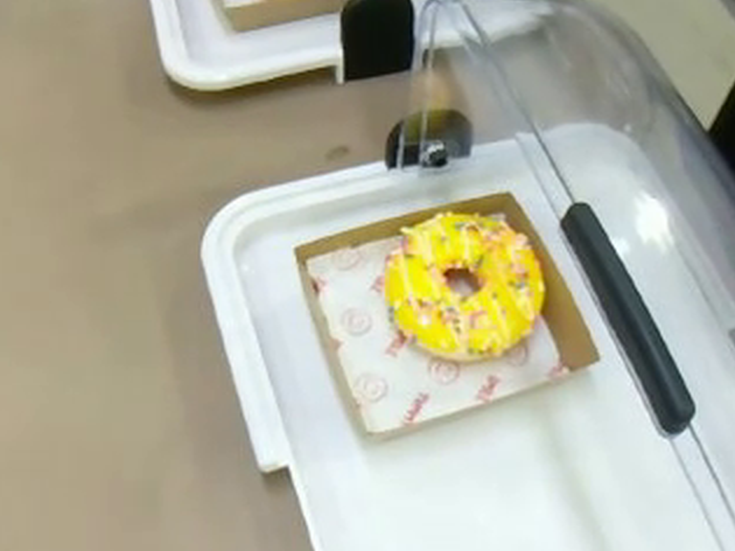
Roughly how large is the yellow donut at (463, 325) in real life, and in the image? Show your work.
Physical size ≈ 9.1 cm
Opposite edges: (386, 286), (542, 286)
Apparent size = 542 − 386 = 156 px
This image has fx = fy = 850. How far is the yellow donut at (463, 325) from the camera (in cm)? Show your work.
Depth = focal length × physical size ÷ apparent size = 850 × 9.1 ÷ 156 = 49.6 cm
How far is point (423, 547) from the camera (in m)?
0.447
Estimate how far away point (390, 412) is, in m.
0.478
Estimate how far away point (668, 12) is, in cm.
199.2
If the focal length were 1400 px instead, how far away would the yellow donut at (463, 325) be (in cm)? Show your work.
Depth = focal length × physical size ÷ apparent size = 1400 × 9.1 ÷ 156 = 81.7 cm
